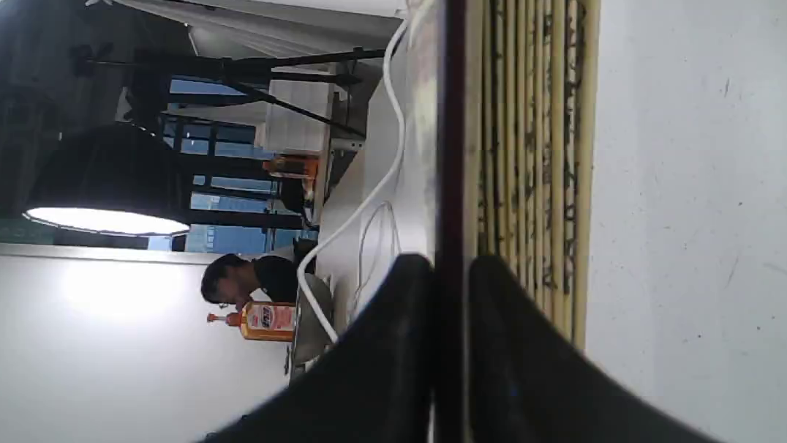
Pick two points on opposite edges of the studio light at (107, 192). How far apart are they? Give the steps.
True size ≈ 58.9 cm
Opposite edges: (105, 233), (113, 123)
Size in the image = √((113 - 105)² + (233 - 123)²) = 110 px
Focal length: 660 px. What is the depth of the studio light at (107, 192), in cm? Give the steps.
Depth = focal length × true size / size in the image = 660 × 58.9 / 110 = 353.4 cm
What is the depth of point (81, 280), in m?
3.489
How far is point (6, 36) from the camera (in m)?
4.461
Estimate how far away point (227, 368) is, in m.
3.377
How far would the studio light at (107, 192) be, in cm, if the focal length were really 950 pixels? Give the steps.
Depth = focal length × true size / size in the image = 950 × 58.9 / 110 = 508.7 cm
